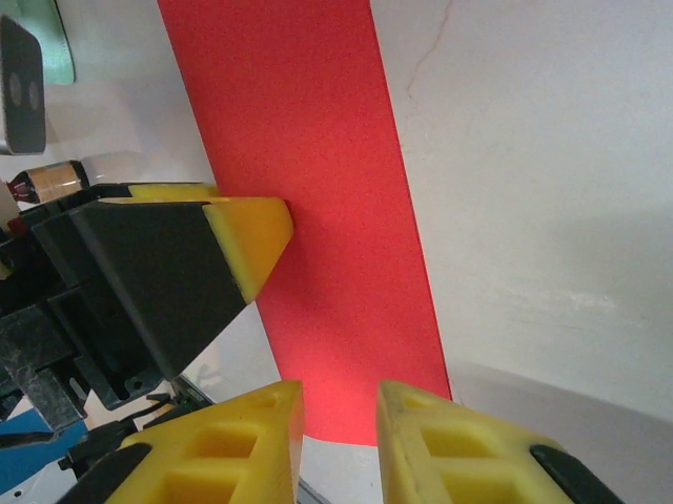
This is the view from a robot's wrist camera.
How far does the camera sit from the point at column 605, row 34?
Around 7.7 centimeters
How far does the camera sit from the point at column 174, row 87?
Around 23.3 centimeters
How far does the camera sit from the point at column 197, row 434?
Around 6.9 centimeters
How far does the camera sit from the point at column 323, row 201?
Around 16.3 centimeters
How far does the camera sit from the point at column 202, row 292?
Around 12.9 centimeters
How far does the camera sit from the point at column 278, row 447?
Around 6.4 centimeters
